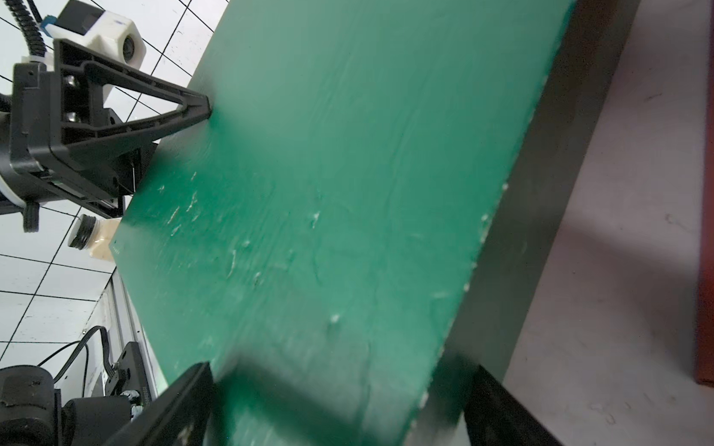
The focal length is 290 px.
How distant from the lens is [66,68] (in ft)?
0.481

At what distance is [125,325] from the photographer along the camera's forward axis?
16.60 inches

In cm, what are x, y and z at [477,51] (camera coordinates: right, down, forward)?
(3.0, -4.1, 7.4)

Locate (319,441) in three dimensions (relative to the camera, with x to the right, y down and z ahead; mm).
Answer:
(-9, 48, 69)

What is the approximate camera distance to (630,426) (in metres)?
0.124

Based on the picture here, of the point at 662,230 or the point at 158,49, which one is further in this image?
the point at 158,49

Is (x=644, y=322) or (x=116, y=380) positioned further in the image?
(x=116, y=380)

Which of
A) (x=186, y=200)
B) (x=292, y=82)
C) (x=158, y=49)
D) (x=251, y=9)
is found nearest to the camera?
(x=292, y=82)

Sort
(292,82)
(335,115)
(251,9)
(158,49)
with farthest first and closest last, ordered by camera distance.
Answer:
1. (158,49)
2. (251,9)
3. (292,82)
4. (335,115)

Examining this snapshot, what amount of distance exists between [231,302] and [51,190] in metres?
0.179

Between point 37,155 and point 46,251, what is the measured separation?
46.7 centimetres

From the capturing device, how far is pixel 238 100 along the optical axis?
0.534 ft

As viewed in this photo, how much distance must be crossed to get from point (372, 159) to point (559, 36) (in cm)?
4.8

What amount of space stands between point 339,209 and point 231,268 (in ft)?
0.180

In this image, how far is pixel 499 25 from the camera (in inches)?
2.86

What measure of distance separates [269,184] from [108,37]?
214 mm

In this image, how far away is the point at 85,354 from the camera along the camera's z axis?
46.7 centimetres

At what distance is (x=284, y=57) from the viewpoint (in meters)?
0.143

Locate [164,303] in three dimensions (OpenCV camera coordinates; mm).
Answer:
(-95, 37, 137)

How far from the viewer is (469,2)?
0.081m

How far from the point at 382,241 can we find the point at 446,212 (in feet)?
0.056

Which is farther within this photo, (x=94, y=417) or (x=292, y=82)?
(x=94, y=417)

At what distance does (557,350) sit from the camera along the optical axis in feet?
0.470
